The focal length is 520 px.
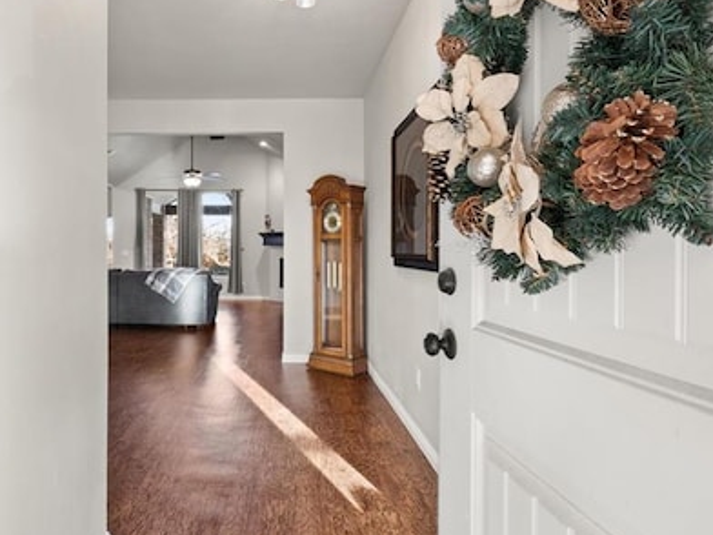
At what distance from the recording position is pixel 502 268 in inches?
34.4

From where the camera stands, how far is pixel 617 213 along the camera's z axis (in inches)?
26.3

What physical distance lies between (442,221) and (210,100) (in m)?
4.04

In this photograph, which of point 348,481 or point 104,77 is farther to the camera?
point 348,481

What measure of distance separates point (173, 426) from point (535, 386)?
255 cm

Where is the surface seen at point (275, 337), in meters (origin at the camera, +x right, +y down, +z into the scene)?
(-1.00, 0.83, 6.19)

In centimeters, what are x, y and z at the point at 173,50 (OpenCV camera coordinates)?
(-132, -156, 352)

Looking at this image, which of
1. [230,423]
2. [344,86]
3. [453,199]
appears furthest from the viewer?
[344,86]

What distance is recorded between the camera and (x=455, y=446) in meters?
1.20

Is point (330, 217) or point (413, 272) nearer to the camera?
point (413, 272)

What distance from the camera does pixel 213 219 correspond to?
10.8 metres

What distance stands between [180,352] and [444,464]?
4.33 m

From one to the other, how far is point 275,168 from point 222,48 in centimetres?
700

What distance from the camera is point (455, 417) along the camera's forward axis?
3.95 feet

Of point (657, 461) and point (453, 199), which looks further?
point (453, 199)

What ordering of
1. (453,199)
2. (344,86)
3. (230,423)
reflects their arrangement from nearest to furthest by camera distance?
(453,199) → (230,423) → (344,86)

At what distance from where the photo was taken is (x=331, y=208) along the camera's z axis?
15.0 ft

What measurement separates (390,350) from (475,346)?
8.70 feet

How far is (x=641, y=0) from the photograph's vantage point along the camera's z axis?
0.58 metres

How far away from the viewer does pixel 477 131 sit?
86 cm

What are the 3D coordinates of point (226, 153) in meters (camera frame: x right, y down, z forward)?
(-2.69, -2.34, 10.29)

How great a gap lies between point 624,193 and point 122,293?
667 centimetres

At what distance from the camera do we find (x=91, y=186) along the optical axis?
1567 mm
